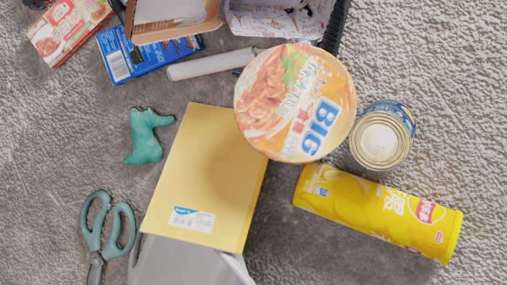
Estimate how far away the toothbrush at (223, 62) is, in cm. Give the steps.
Opposite edges: (166, 72), (268, 49)
True size across the view ≈ 15.0 cm
Size in the image = √((268 − 166)² + (72 − 49)²) = 105 px
Focal length ≈ 620 px
Distance = focal length × true size / size in the image = 620 × 15.0 / 105 = 88.6 cm
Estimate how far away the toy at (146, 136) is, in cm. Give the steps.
Opposite edges: (148, 107), (148, 163)
True size across the view ≈ 8.5 cm
Size in the image = 163 − 107 = 56 px
Distance = focal length × true size / size in the image = 620 × 8.5 / 56 = 94.1 cm
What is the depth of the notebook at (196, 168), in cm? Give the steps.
Opposite edges: (228, 108), (190, 243)
True size across the view ≈ 19.4 cm
Size in the image = √((228 − 190)² + (243 − 108)²) = 140 px
Distance = focal length × true size / size in the image = 620 × 19.4 / 140 = 85.9 cm
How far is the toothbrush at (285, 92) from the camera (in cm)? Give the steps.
Opposite edges: (233, 98), (354, 85)
True size across the view ≈ 17.1 cm
Size in the image = √((354 − 233)² + (98 − 85)²) = 122 px
Distance = focal length × true size / size in the image = 620 × 17.1 / 122 = 86.9 cm
